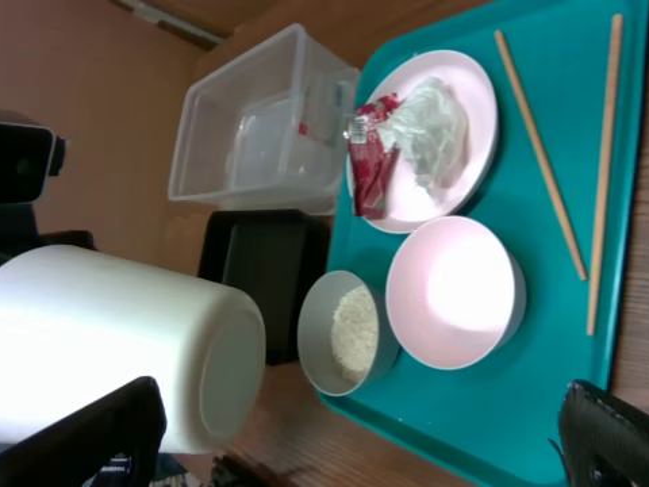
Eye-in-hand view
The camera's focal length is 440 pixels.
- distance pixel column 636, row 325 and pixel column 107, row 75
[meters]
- Around 1.024 m.
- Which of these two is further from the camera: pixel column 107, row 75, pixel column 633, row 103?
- Pixel column 107, row 75.
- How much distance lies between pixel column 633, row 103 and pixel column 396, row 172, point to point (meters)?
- Around 0.222 m.
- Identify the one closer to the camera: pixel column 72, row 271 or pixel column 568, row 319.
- Pixel column 72, row 271.
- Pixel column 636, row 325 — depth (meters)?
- Around 0.274 m.
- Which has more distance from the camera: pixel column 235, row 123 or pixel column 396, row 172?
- Pixel column 235, row 123.
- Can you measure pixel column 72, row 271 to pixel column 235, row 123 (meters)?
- Around 0.642 m.
